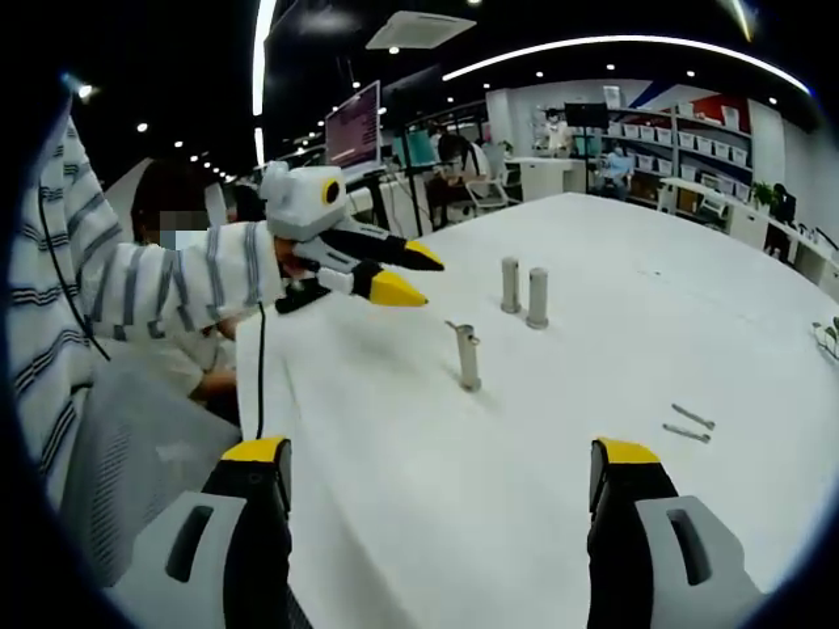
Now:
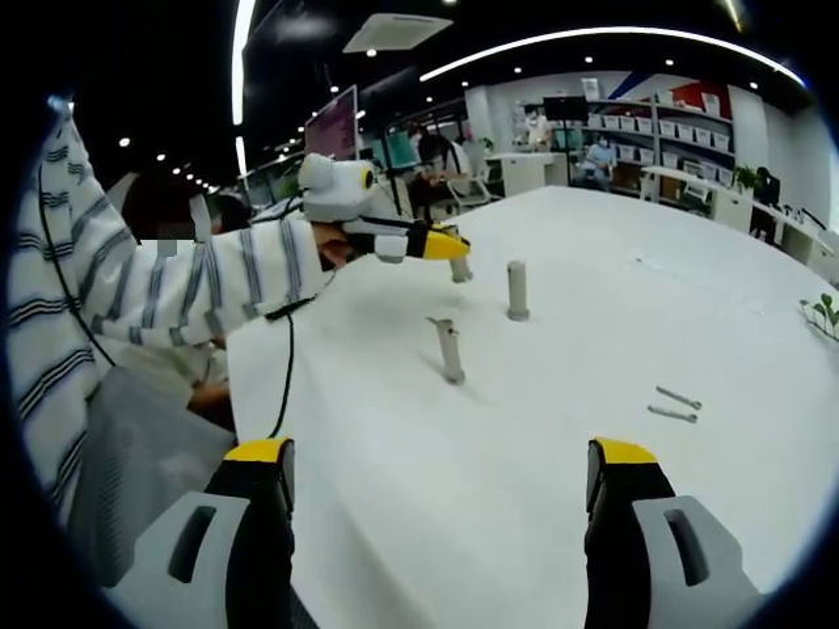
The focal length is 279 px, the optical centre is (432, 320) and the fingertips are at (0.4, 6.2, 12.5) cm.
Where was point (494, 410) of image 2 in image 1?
[509, 420]
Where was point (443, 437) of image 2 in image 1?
[455, 444]
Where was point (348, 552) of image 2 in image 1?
[345, 554]
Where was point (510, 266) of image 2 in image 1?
[532, 273]
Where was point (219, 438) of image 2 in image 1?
[223, 432]
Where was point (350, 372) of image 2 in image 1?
[364, 372]
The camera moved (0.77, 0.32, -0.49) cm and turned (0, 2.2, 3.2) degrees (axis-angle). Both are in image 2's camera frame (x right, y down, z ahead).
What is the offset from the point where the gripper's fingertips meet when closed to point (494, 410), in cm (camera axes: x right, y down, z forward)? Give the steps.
Match in image 1: (509, 420)
Lens distortion: small
With the camera's turn undone = (509, 420) rotated by (0, -2.2, -3.2) degrees = (503, 415)
Disparity in x = 503 - 494 = 9 px, too small to triangulate
Estimated depth: about 21.4 cm
Right of the camera: about 5.0 cm
Down from the camera: about 7.3 cm
From the fingertips = (right, down, depth) - fingertips = (5.0, 7.3, 21.4) - (0.4, 6.2, 12.5) = (4.6, 1.1, 8.9) cm
If I closed now, would that point be between the fingertips? no
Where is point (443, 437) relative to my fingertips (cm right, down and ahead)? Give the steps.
Match in image 1: (455, 444)
Lens distortion: too large to triangulate
Estimated depth: about 20.3 cm
Right of the camera: about 0.9 cm
Down from the camera: about 9.0 cm
From the fingertips = (right, down, depth) - fingertips = (0.9, 9.0, 20.3) - (0.4, 6.2, 12.5) = (0.5, 2.8, 7.8) cm
If I closed now, would that point be between the fingertips? no
